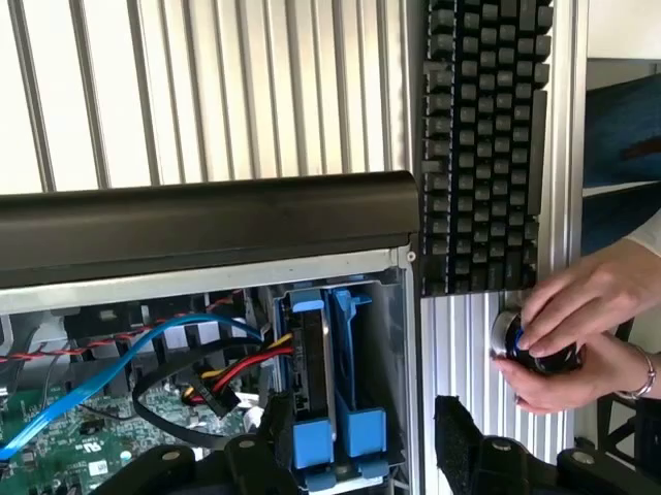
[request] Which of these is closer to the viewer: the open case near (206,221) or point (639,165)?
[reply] open case near (206,221)
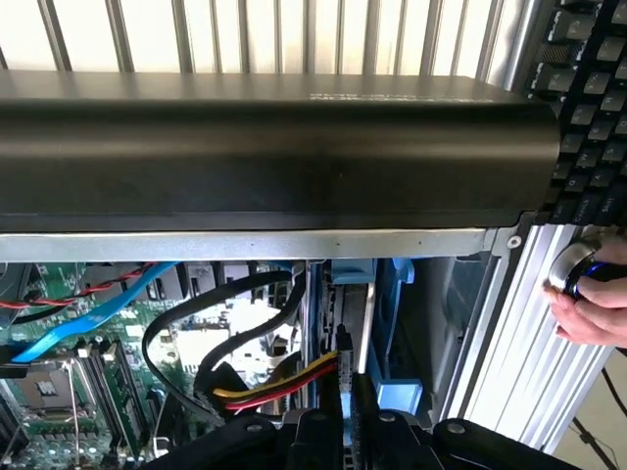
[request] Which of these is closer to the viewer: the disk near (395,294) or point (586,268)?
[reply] disk near (395,294)
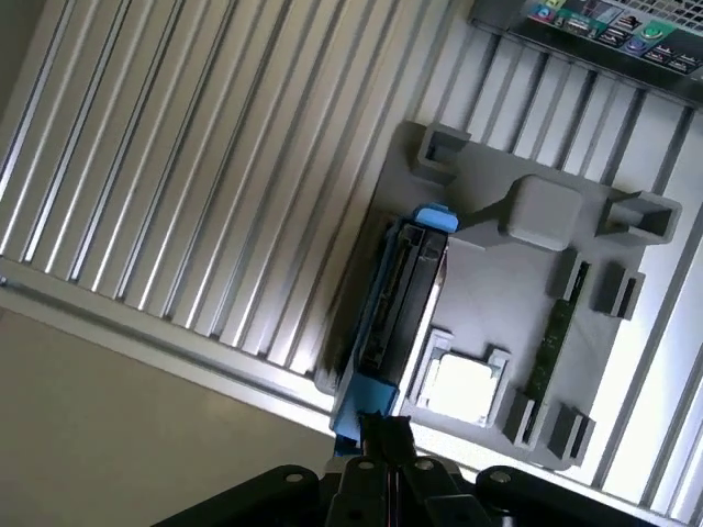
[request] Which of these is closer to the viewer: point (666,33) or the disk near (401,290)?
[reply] disk near (401,290)
